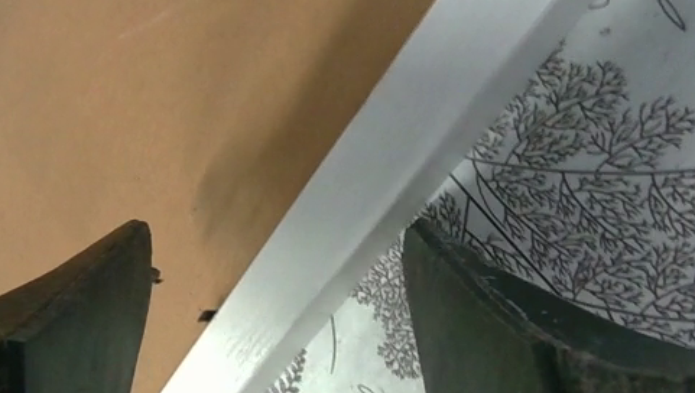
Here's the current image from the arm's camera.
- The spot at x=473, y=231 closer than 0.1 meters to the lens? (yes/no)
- No.
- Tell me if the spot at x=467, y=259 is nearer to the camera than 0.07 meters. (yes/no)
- No.
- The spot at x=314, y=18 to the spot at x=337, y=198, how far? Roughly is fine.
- 0.04 meters.
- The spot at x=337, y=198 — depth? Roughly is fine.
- 0.14 meters.
